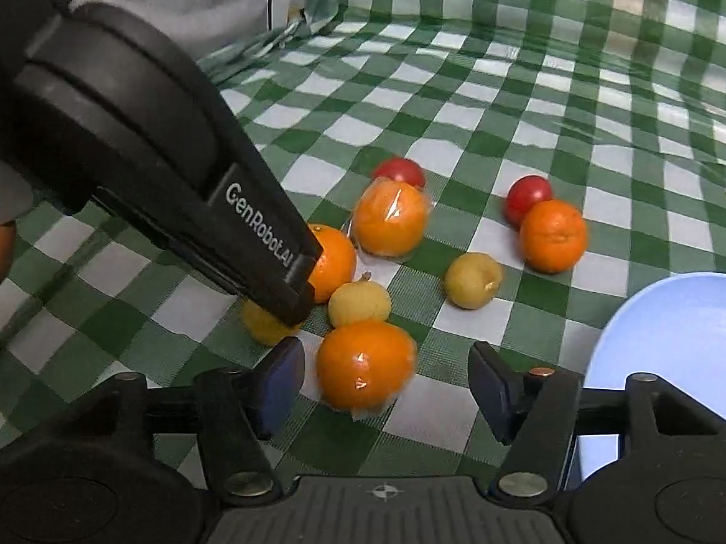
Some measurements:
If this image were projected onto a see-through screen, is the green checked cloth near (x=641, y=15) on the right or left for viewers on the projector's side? right
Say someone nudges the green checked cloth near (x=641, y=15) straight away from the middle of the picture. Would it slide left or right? right
